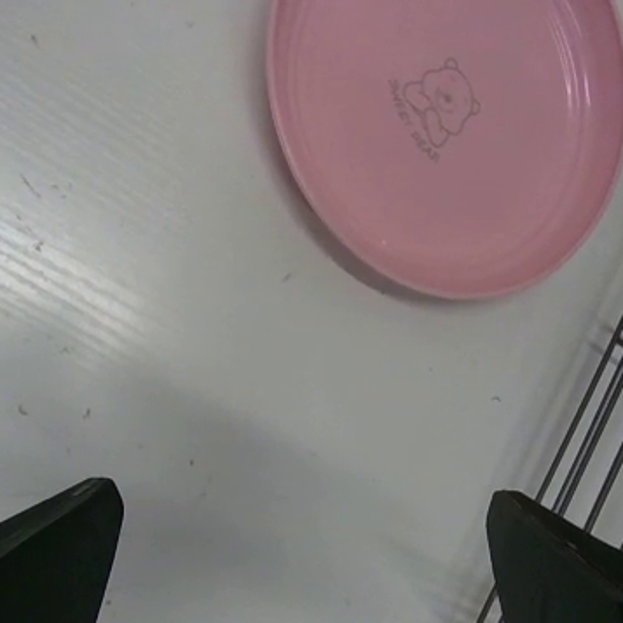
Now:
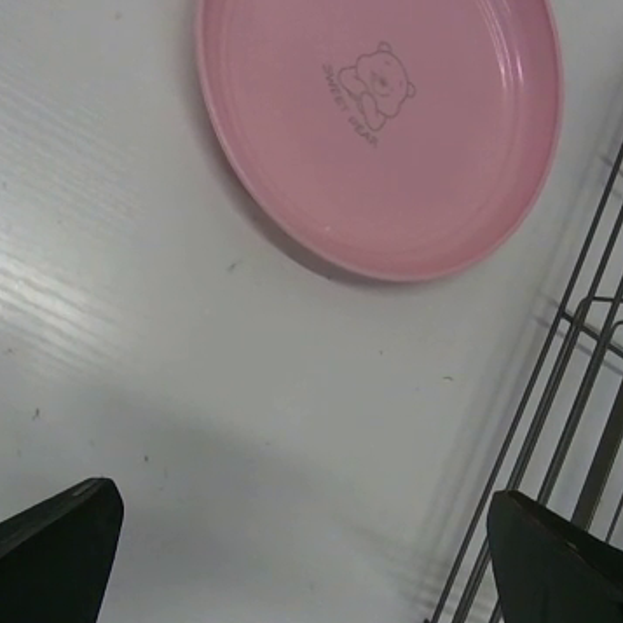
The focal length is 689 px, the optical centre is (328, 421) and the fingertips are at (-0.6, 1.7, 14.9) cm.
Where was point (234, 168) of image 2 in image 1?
[296, 178]
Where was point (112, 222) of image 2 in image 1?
[172, 227]
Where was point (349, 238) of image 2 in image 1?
[406, 253]
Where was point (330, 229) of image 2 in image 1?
[387, 244]
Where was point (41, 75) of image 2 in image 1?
[112, 80]
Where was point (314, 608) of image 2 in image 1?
[348, 622]
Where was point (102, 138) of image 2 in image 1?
[167, 144]
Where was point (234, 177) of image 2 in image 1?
[295, 187]
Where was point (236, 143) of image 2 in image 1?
[299, 154]
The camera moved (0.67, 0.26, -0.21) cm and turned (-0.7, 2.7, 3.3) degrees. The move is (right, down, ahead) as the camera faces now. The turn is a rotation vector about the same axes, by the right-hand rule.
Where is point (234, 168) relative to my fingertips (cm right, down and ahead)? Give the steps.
In image 1: (296, 178)
Lens distortion: small
Without the rotation = (296, 178) rotated by (0.7, -2.7, -3.3) degrees = (249, 171)
Disparity in x = 249 − 234 = 15 px
Pixels from centre = 249 − 328 = -79 px
Depth = (focal length × move right − pixels from centre × move ahead) / disparity = (689 × 0.67 − (-79) × (-0.21)) / 15 = (461.63 − 16.59) / 15 = 445.04 / 15 = 29.7 cm
Right of the camera = (x − centre x) × depth / focal length = (234 − 328) × 29.7 / 689 = -4.1 cm
Down from the camera = (y − centre y) × depth / focal length = (168 − 421) × 29.7 / 689 = -10.9 cm
Offset = (right, down, depth) − fingertips = (-4.1, -10.9, 29.7) − (-0.6, 1.7, 14.9) = (-3.5, -12.6, 14.8) cm
Between the fingers? no
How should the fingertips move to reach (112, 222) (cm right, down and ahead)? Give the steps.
In image 1: (172, 227)
Lens distortion: small, but there's too little parallax to triangulate reliably
Depth by eye ≈ 29.7 cm
Right of the camera ≈ -9.4 cm
Down from the camera ≈ -8.7 cm
Offset = (right, down, depth) − fingertips = (-9.4, -8.7, 29.7) − (-0.6, 1.7, 14.9) = (-8.8, -10.4, 14.8) cm
Between the fingers? no
